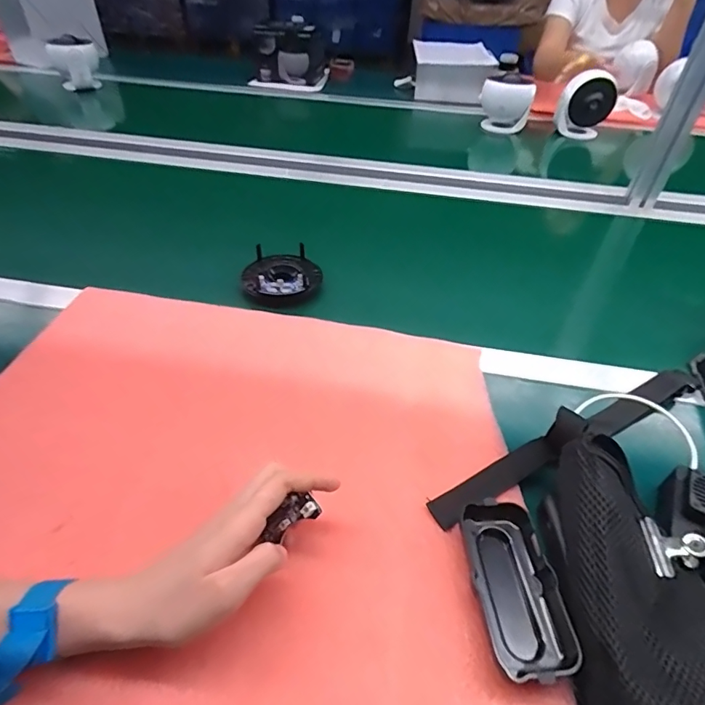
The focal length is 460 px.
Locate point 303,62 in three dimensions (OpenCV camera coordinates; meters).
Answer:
(-0.133, -0.790, 1.245)

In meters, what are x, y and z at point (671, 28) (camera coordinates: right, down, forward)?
(0.840, -0.852, 1.204)

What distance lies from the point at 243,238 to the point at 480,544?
0.913 meters

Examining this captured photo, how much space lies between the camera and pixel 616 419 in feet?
1.468

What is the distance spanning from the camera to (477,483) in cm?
37.9

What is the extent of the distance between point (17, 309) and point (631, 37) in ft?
5.501

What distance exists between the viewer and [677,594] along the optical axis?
30.0cm

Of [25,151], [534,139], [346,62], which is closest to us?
[25,151]

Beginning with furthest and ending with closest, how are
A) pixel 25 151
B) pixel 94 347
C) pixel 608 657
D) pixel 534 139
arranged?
pixel 534 139
pixel 25 151
pixel 94 347
pixel 608 657

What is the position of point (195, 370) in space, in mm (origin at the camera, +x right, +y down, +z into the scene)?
(-163, 18, 474)

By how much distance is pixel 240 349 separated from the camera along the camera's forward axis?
49.2 centimetres

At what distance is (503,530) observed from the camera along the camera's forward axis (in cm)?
34.3

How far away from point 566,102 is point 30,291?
112.0 centimetres

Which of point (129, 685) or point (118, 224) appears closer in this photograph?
point (129, 685)

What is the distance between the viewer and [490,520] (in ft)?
1.143

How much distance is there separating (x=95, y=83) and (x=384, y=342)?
126.4cm

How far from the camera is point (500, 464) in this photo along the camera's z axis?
39.1cm

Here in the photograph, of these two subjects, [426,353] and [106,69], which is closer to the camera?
[426,353]

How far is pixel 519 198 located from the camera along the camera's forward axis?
2.881 ft

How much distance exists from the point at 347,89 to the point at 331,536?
1.413 m

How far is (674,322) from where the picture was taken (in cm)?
94.0

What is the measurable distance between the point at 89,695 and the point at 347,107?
4.606ft

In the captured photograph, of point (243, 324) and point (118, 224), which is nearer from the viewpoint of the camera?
point (243, 324)
